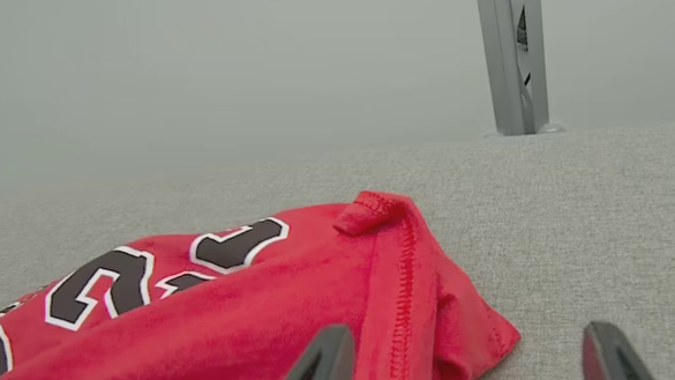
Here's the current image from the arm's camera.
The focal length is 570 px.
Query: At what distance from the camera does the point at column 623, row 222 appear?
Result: I'd estimate 26.3 cm.
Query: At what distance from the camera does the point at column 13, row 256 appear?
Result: I'd estimate 43.8 cm.
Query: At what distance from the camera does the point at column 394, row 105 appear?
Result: I'd estimate 72.6 cm.
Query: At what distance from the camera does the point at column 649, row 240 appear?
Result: I'd estimate 24.4 cm.
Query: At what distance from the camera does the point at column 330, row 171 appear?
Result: I'd estimate 42.4 cm.
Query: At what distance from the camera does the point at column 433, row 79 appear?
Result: I'd estimate 69.6 cm.
